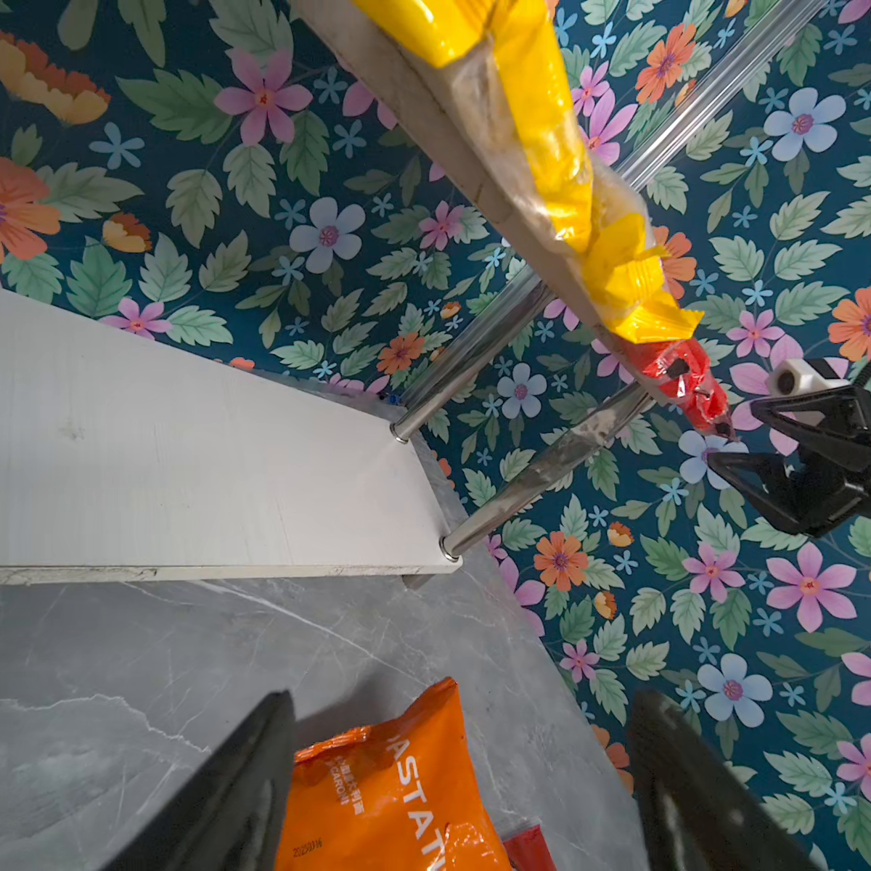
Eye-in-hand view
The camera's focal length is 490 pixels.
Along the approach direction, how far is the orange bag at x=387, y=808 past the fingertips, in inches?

4.8 in.

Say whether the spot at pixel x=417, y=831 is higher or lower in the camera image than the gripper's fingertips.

Lower.

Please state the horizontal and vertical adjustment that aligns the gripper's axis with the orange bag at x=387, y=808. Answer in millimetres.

Left: 56 mm, down: 261 mm.

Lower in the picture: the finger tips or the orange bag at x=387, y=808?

The orange bag at x=387, y=808.

